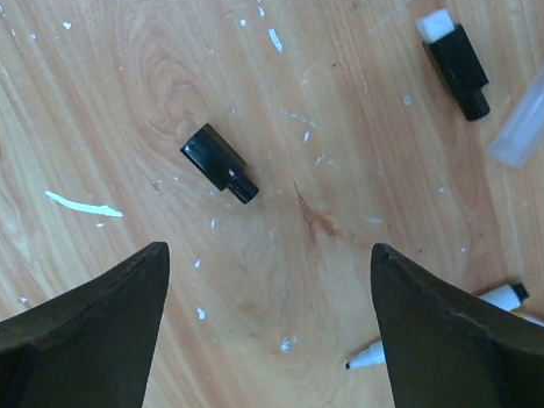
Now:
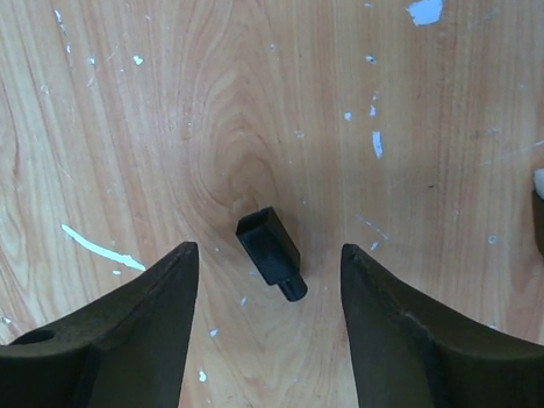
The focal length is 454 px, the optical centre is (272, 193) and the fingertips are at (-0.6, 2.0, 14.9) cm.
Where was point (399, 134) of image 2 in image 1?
[290, 25]
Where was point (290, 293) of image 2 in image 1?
[242, 194]
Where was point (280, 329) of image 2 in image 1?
[253, 244]
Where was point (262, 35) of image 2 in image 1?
out of view
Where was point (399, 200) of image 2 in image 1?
[312, 86]
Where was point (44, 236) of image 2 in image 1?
[34, 206]
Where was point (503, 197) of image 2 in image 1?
[400, 56]
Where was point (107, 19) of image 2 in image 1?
out of view
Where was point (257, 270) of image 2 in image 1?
[211, 182]
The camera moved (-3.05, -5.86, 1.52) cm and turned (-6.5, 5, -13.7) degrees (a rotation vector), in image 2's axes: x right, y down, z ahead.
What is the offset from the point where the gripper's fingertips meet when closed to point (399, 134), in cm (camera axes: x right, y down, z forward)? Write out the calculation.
Match in image 1: (290, 25)
Lens distortion: small
Corrected for the turn = (290, 25) rotated by (6.5, -5, 13.7) degrees = (298, -30)
Disparity in y = -30 − 134 = -164 px
Pixels from centre = -30 − 193 = -223 px
Depth = (focal length × move down − pixels from centre × move ahead) ÷ disparity = (454 × (-5.86) − (-223) × 1.52) ÷ (-164) = (-2660.44 − (-338.96)) ÷ (-164) = -2321.48 ÷ (-164) = 14.2 cm
Right of the camera = (x − centre x) × depth ÷ focal length = (399 − 272) × 14.2 ÷ 454 = 4.0 cm
Down from the camera = (y − centre y) × depth ÷ focal length = (134 − 193) × 14.2 ÷ 454 = -1.8 cm
From the fingertips = (right, down, depth) − fingertips = (4.0, -1.8, 14.2) − (-0.6, 2.0, 14.9) = (4.6, -3.8, -0.7) cm
If I closed now, would that point be between the fingertips? no
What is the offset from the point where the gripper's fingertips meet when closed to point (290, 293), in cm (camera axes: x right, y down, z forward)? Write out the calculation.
Match in image 1: (242, 194)
Lens distortion: small
Corrected for the turn = (242, 194) rotated by (6.5, -5, 13.7) degrees = (209, 130)
Disparity in y = 130 − 293 = -163 px
Pixels from centre = 130 − 193 = -63 px
Depth = (focal length × move down − pixels from centre × move ahead) ÷ disparity = (454 × (-5.86) − (-63) × 1.52) ÷ (-163) = (-2660.44 − (-95.76)) ÷ (-163) = -2564.68 ÷ (-163) = 15.7 cm
Right of the camera = (x − centre x) × depth ÷ focal length = (290 − 272) × 15.7 ÷ 454 = 0.6 cm
Down from the camera = (y − centre y) × depth ÷ focal length = (293 − 193) × 15.7 ÷ 454 = 3.5 cm
From the fingertips = (right, down, depth) − fingertips = (0.6, 3.5, 15.7) − (-0.6, 2.0, 14.9) = (1.2, 1.5, 0.8) cm
If I closed now, would that point be between the fingertips? maybe
